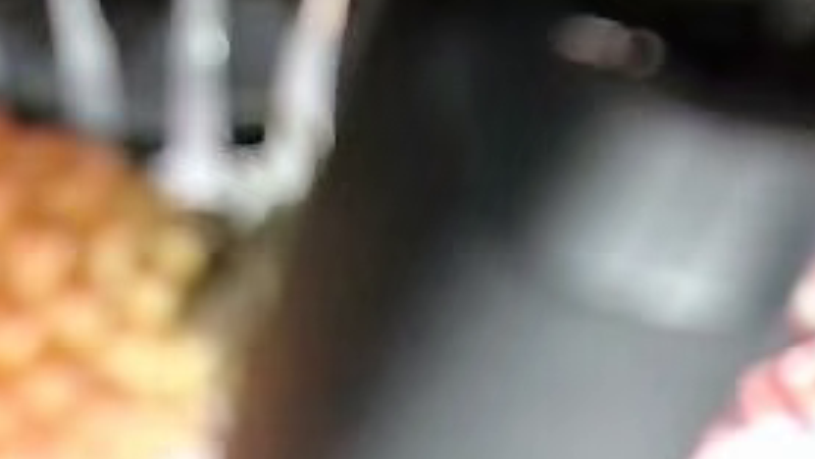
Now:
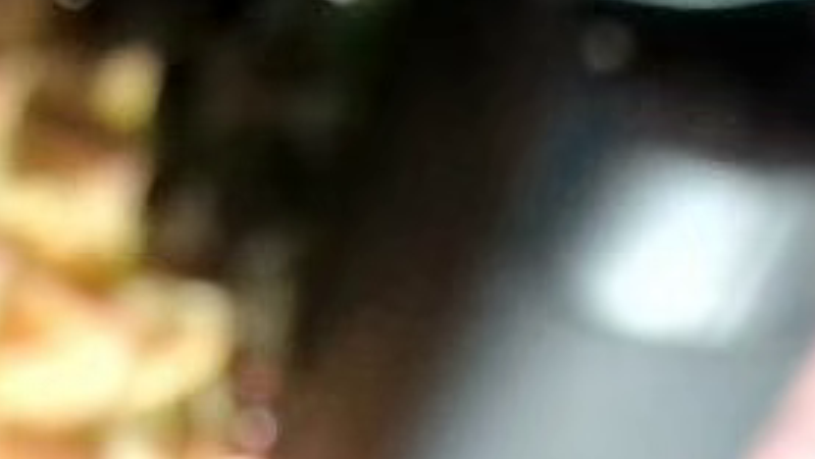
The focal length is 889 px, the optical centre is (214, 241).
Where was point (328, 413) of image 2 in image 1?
on the gripper
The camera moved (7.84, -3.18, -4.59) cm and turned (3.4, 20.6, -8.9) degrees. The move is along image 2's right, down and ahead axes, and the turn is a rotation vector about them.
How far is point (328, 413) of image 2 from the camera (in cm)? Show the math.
In image 1: it moves with the camera, so can't triangulate
Depth by eye ≈ 8.3 cm
